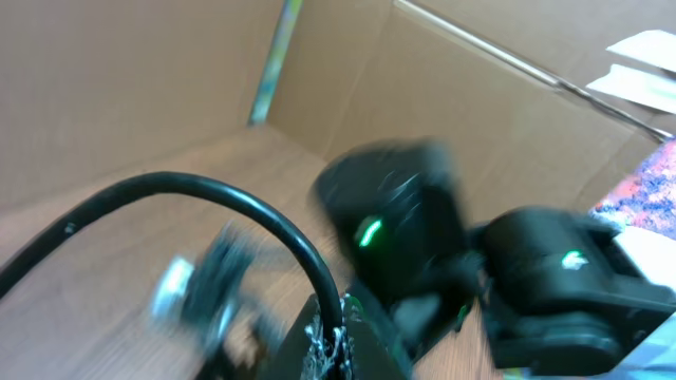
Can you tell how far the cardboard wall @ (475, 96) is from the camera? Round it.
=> Roughly 75 centimetres.
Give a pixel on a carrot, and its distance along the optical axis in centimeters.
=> I can't answer that: there isn't a carrot in the photo.
